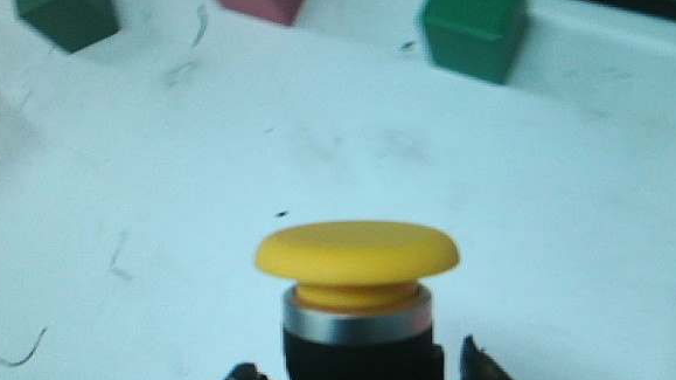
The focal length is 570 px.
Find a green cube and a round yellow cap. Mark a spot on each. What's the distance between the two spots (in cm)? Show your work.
Green cube: at (474, 19), depth ≈ 31.3 cm
Round yellow cap: at (349, 264), depth ≈ 9.7 cm
Offset in the image plane ≈ 14.2 cm
Depth offset = 31.3 − 9.7 = 21.6 cm
Distance = √(offset in the image plane² + depth offset²) = √(14.2² + 21.6²) = 25.8 cm
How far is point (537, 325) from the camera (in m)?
0.312
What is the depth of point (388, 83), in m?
0.370
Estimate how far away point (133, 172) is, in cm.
39.8
